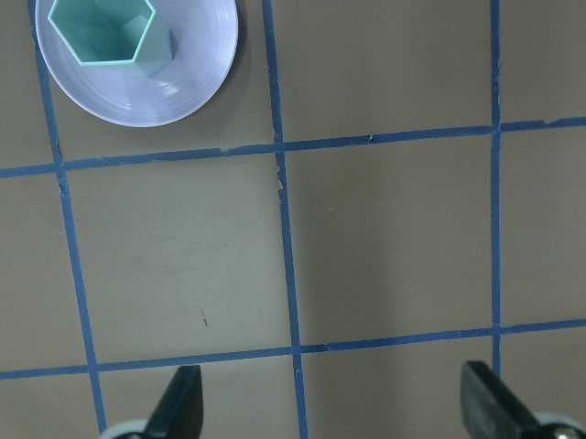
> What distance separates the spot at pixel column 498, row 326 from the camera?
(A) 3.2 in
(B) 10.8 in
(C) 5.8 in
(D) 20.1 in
D
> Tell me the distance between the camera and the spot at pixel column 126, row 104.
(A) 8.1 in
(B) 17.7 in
B
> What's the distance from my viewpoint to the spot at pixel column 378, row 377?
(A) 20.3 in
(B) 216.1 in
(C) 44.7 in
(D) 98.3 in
A
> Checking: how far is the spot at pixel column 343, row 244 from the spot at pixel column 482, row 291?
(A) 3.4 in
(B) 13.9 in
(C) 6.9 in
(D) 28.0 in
C
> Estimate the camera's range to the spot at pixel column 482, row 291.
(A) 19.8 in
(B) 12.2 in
A
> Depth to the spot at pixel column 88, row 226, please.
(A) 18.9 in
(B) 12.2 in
A
